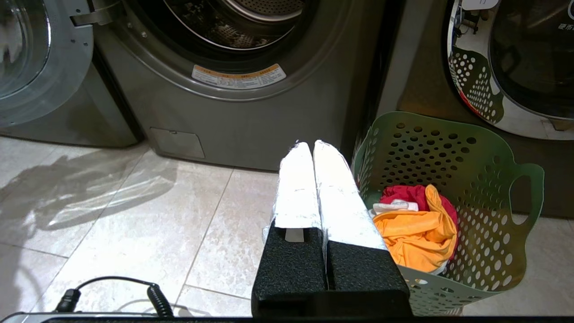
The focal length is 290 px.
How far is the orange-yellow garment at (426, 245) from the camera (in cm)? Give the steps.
Actual size ≈ 13.8 cm
Endpoints: (407, 210), (438, 267)
Apparent size = sqrt((438 - 407)^2 + (267 - 210)^2) = 65 px
Depth = focal length * actual size / apparent size = 290 * 13.8 / 65 = 61.6 cm
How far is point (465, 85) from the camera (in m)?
0.580
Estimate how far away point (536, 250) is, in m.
0.791
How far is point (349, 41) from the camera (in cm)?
61.3
